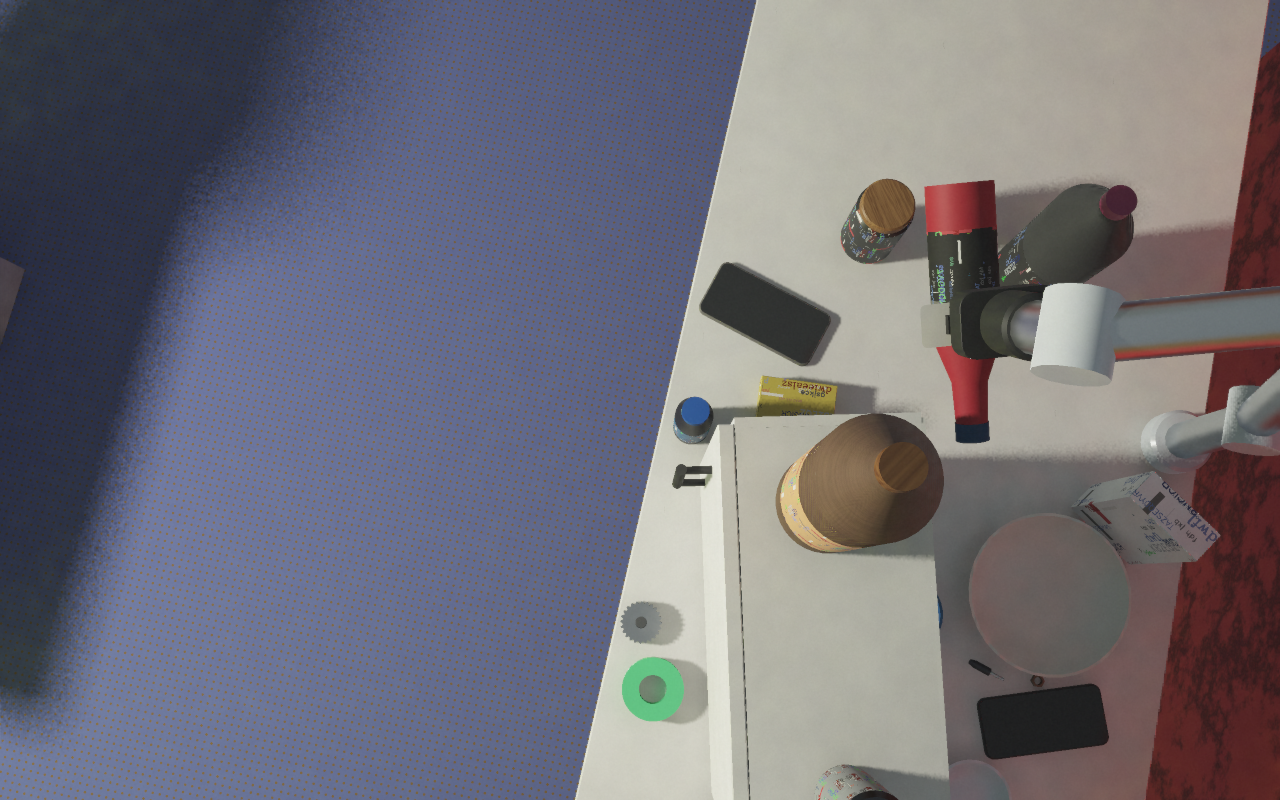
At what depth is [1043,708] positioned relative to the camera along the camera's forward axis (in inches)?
52.52

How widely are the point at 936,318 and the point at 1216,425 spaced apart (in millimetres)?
447

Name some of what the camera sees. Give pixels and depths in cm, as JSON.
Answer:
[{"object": "bottle", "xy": [955, 270], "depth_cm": 102.2}]

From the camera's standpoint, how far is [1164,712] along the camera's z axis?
62.99 inches

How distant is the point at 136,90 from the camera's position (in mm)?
2410

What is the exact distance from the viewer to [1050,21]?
147.2 centimetres

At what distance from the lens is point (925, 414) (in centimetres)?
139.6

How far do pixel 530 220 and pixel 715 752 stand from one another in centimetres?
138.6

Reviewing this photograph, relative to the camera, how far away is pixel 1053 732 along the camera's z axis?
1.330 metres

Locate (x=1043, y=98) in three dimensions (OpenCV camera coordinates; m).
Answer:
(0.499, -0.373, 1.456)

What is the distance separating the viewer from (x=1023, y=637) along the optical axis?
4.423 feet

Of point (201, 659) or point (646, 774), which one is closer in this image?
point (646, 774)

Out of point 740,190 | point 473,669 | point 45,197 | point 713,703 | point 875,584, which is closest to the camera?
point 875,584

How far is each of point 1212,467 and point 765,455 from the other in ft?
2.961

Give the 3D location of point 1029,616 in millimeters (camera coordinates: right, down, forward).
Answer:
(448, 249, 1354)

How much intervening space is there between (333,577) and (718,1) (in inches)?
54.96

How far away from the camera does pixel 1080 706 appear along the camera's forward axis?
133.4 cm

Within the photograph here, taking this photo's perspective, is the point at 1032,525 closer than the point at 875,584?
No
